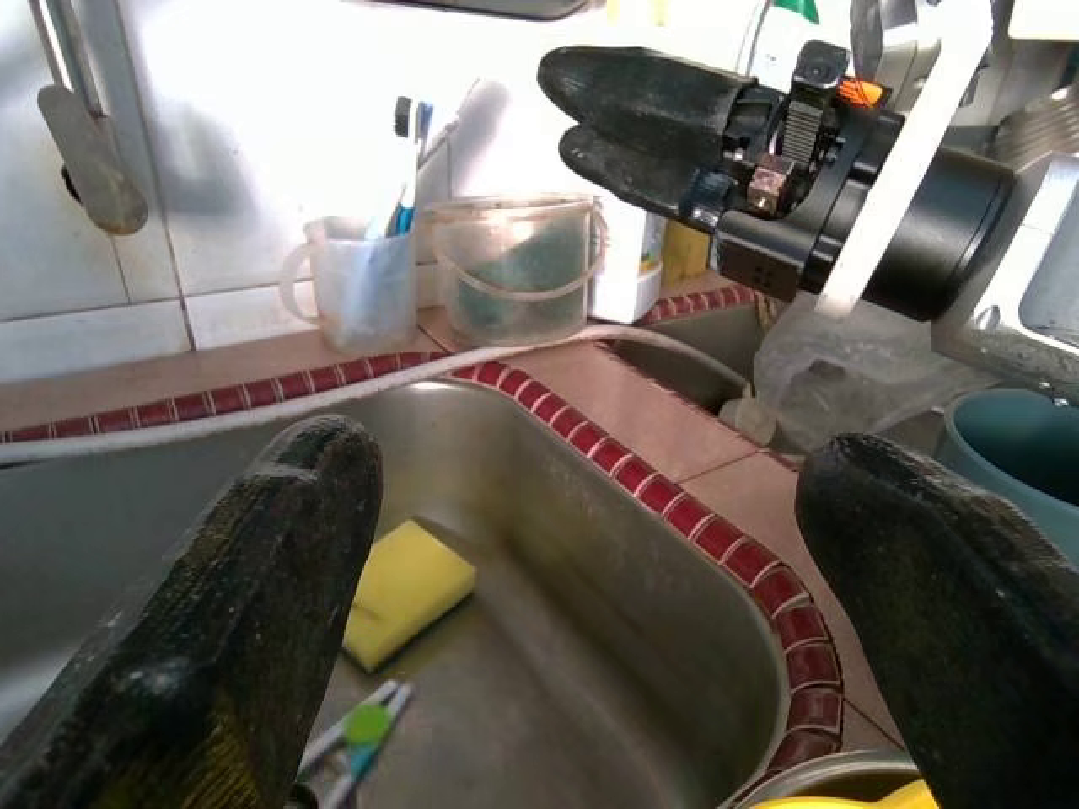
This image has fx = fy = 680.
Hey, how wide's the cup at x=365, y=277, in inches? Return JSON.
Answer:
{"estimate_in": 3.8}
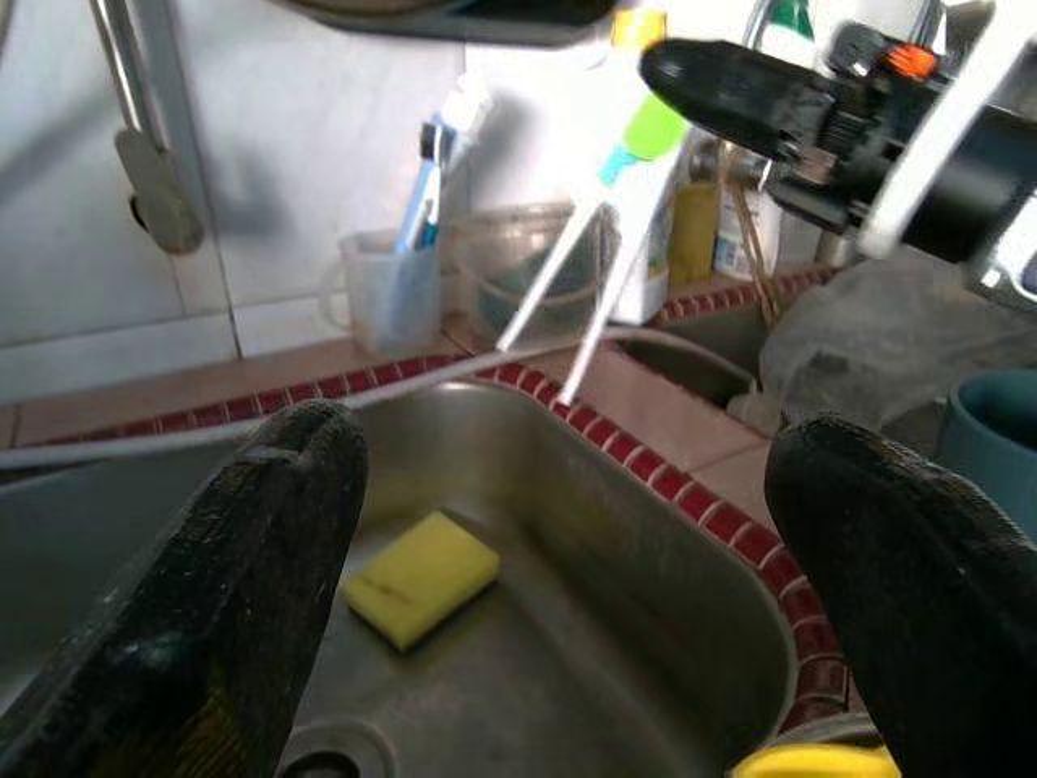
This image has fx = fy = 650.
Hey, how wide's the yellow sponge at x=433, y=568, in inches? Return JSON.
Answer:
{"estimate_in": 2.6}
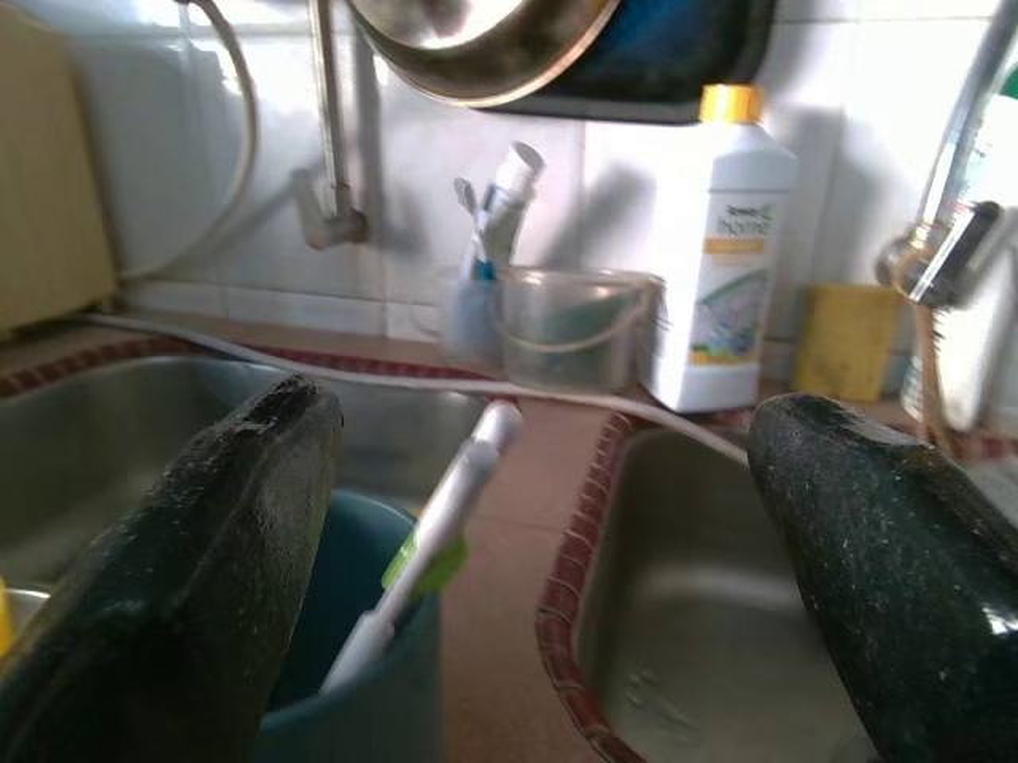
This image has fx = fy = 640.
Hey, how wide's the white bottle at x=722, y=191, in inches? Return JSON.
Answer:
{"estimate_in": 3.5}
